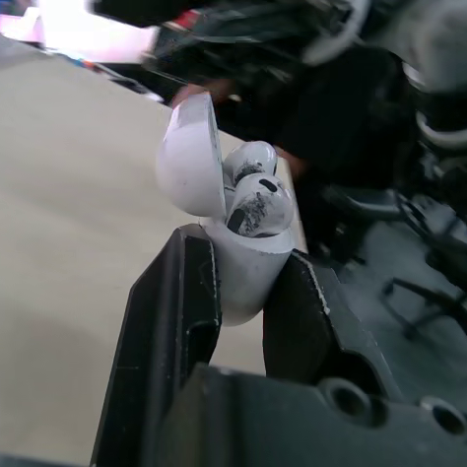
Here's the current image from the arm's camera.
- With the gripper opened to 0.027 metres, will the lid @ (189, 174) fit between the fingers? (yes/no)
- Yes
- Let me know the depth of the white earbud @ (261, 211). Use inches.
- Around 3.0 inches.
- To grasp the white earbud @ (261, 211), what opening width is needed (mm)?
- Somewhere near 13 millimetres.
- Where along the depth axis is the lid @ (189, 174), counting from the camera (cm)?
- It's about 7.2 centimetres away.
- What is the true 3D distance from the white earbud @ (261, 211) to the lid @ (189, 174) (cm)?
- approx 1.6 centimetres
